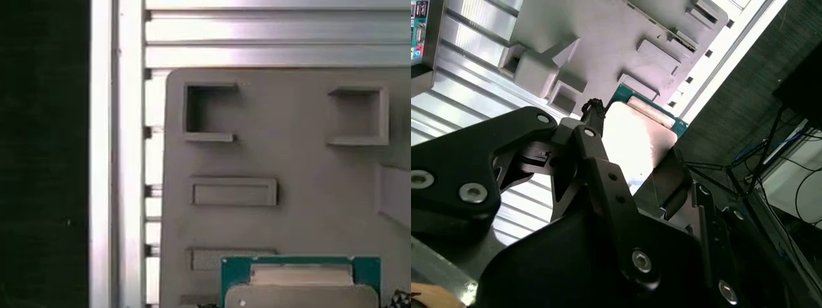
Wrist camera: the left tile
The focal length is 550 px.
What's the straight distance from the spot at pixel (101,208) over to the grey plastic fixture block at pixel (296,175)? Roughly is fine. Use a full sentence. In the real scene, the spot at pixel (101,208) and the grey plastic fixture block at pixel (296,175) are separated by 13cm, point to point.
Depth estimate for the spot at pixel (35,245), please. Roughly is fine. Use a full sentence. As far as I can tell, the spot at pixel (35,245) is 125cm from the camera.
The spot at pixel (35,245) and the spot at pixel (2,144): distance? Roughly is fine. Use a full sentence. As the crow flies, the spot at pixel (35,245) to the spot at pixel (2,144) is 24cm.
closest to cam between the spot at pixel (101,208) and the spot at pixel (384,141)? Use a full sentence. In this photo, of the spot at pixel (101,208) and the spot at pixel (384,141), the one closer to the camera is the spot at pixel (384,141).
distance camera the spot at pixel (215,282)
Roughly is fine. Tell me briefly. The spot at pixel (215,282) sits 37cm from the camera.
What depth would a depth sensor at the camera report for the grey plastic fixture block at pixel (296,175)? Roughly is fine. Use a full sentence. Relative to the camera, the grey plastic fixture block at pixel (296,175) sits at a depth of 36cm.
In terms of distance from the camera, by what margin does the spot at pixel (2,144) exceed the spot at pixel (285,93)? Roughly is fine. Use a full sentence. Relative to the camera, the spot at pixel (2,144) is deeper than the spot at pixel (285,93) by 90cm.
